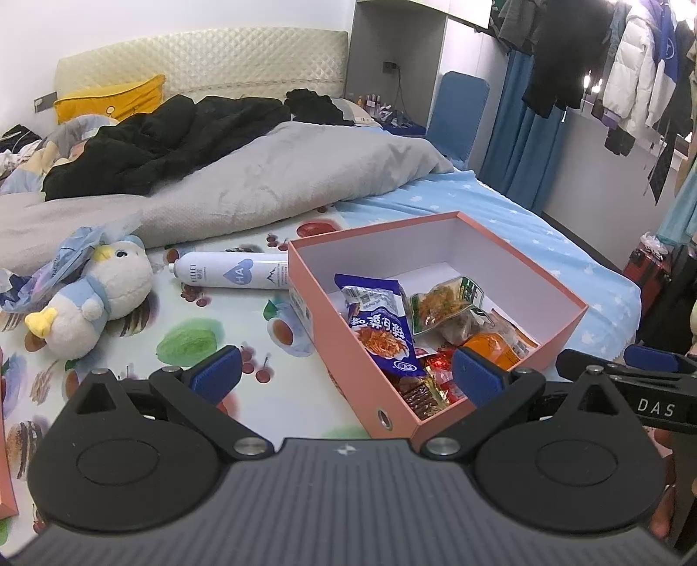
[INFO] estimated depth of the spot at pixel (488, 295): 56cm
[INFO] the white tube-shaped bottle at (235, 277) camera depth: 49cm
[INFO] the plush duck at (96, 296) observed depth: 35cm
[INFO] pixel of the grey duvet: (270, 179)
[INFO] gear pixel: Not in this picture
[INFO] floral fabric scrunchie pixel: Not in the image
